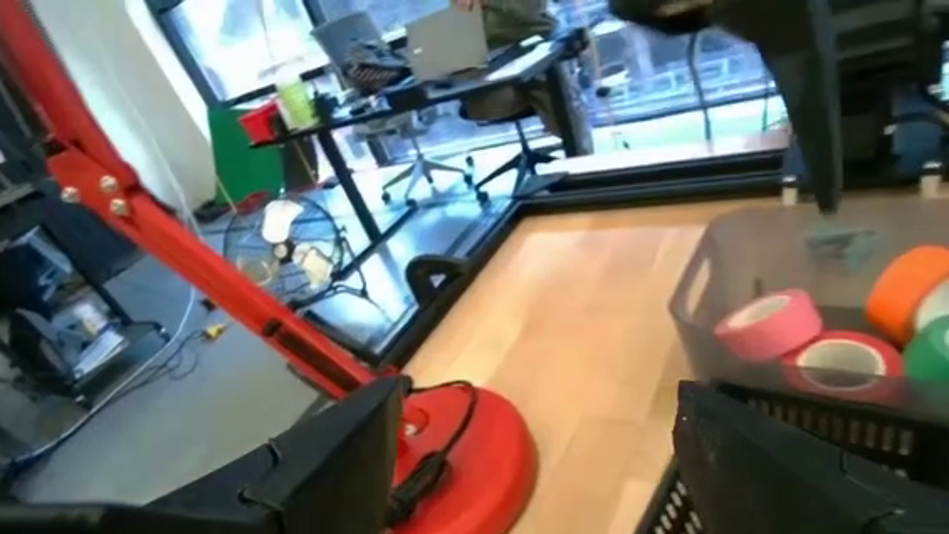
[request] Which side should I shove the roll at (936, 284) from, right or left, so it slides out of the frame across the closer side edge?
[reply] left
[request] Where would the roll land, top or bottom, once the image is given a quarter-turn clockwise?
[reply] bottom
